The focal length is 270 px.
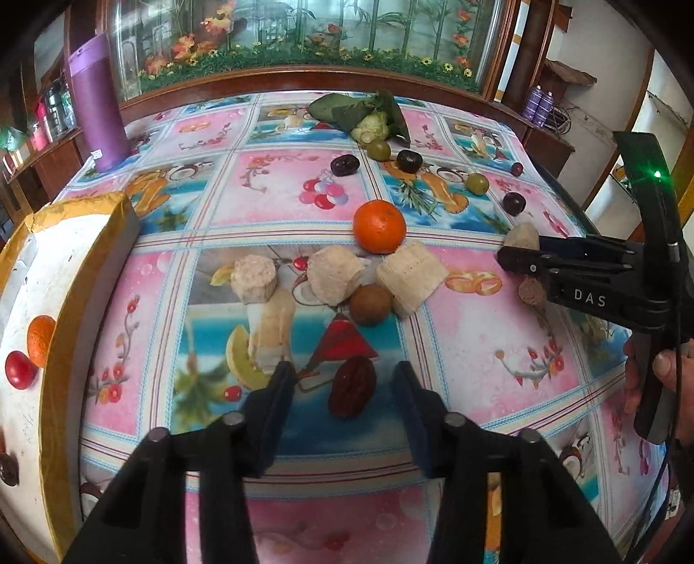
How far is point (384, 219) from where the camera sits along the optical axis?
6.07 inches

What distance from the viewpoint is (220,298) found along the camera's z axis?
5.70 inches

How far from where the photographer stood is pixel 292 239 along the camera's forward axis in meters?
0.174

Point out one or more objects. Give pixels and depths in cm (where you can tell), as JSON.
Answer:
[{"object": "brown round fruit", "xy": [370, 304], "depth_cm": 13.1}, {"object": "yellow-rimmed white tray", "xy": [65, 300]}, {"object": "red fruit", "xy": [18, 370]}, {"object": "dark red date", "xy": [351, 393], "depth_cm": 11.1}, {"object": "purple bottle", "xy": [98, 104]}]

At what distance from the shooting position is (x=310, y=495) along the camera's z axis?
0.095 metres

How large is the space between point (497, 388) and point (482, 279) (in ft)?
0.264

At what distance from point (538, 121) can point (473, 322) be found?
141.6cm

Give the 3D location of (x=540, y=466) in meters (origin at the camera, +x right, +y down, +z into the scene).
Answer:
(0.056, 0.047, 0.048)

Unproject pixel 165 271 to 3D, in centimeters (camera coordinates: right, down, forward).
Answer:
(-12.0, -1.9, 15.1)

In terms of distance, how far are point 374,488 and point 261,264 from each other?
0.126 metres

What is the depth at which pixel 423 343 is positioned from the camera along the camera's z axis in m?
0.142

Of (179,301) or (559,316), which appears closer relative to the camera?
(179,301)

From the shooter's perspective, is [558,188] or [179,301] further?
[558,188]

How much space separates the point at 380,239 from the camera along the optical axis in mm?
157

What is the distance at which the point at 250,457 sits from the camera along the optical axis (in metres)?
0.063

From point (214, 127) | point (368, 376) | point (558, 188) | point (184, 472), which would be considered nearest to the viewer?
point (184, 472)

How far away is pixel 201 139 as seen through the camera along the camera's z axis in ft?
0.889

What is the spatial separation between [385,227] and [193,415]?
148 mm
